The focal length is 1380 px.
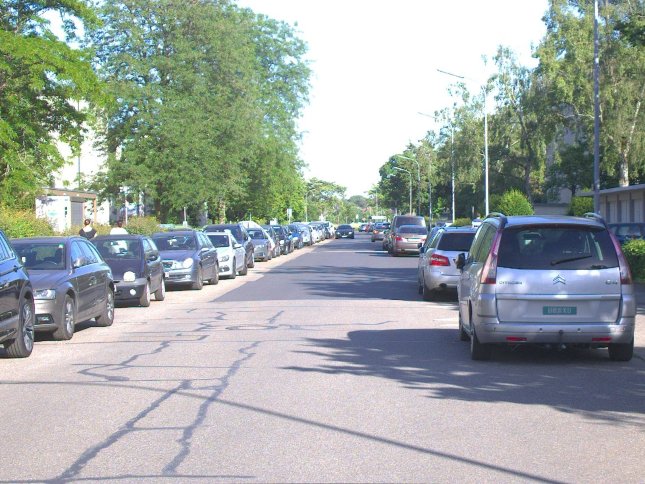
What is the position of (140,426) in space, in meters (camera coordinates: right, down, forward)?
(-1.35, 1.37, 10.29)

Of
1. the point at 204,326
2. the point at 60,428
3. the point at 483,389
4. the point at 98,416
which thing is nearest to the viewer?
the point at 60,428

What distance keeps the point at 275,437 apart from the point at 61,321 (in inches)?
368

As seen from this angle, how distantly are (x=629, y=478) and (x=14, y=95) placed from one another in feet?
131

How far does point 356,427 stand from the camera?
10.2 metres

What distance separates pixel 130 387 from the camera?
1281cm

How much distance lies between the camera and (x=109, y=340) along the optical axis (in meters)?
18.6

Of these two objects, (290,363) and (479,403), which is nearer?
(479,403)

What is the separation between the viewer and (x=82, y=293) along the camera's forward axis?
19.1 m

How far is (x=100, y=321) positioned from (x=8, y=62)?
20782 millimetres

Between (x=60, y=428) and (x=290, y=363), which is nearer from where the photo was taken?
(x=60, y=428)

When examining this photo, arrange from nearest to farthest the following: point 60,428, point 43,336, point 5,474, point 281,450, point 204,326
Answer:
point 5,474 → point 281,450 → point 60,428 → point 43,336 → point 204,326

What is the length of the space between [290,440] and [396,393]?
9.77ft

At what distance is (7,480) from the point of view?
26.9 feet

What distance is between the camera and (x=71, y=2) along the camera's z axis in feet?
151

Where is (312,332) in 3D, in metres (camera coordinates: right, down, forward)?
(-0.15, 1.26, 19.53)

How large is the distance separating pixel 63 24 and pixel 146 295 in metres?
20.5

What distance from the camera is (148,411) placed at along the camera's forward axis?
11137 mm

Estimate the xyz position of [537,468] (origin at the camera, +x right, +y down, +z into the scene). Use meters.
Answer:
(1.33, 1.39, 8.53)

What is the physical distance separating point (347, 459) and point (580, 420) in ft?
8.82

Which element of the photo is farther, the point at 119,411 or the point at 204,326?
the point at 204,326

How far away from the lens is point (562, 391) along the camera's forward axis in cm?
1266

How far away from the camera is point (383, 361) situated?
15.3 meters
